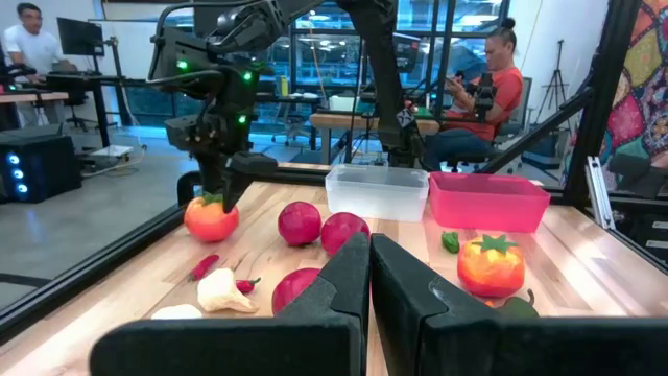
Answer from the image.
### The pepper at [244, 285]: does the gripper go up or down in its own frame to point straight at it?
down

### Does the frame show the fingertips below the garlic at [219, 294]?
no

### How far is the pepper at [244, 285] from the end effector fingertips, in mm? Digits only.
319

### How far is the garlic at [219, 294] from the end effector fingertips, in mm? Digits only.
290

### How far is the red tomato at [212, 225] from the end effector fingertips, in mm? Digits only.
423

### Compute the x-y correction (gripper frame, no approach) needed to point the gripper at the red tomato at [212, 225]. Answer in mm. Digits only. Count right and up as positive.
(-191, -156)

